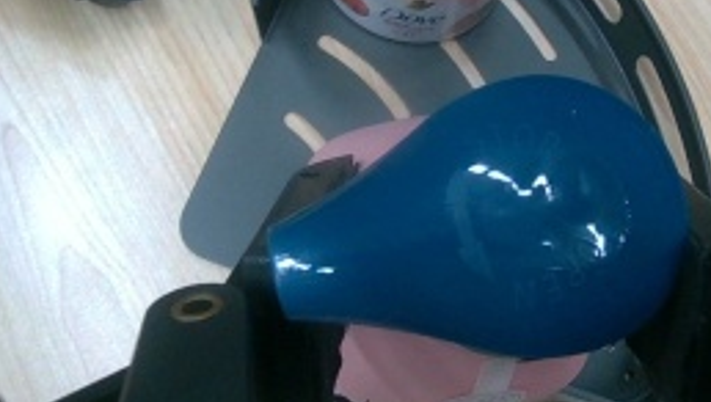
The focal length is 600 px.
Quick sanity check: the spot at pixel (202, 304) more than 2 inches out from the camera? yes
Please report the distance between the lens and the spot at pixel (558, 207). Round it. 3 inches
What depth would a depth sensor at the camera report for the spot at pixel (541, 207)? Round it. 3 inches
